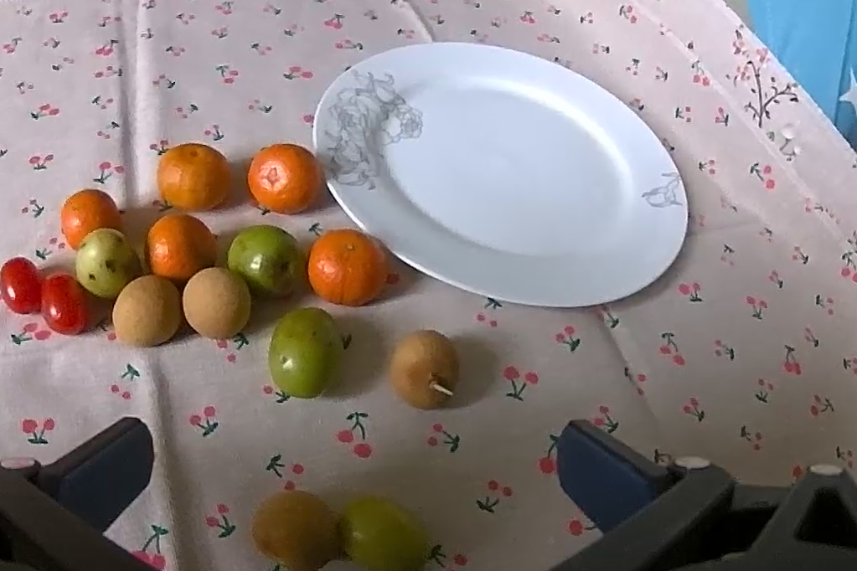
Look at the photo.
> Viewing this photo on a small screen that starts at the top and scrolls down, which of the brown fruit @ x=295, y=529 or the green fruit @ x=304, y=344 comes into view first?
the green fruit
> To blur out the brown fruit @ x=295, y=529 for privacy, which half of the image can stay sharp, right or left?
right
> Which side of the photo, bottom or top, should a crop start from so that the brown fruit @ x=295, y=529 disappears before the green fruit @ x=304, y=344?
bottom
